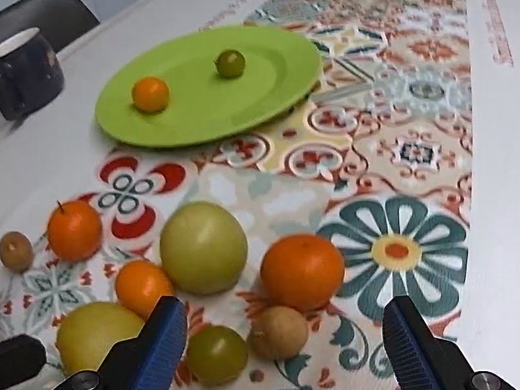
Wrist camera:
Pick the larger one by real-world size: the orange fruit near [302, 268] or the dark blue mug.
The dark blue mug
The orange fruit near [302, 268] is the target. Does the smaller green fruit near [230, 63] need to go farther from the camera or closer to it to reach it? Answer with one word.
Closer
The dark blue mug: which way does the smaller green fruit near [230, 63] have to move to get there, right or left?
Left
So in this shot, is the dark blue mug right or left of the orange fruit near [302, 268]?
Left
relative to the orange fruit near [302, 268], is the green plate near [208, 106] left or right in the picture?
Left
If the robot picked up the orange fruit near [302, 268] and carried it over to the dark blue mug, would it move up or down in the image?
Up
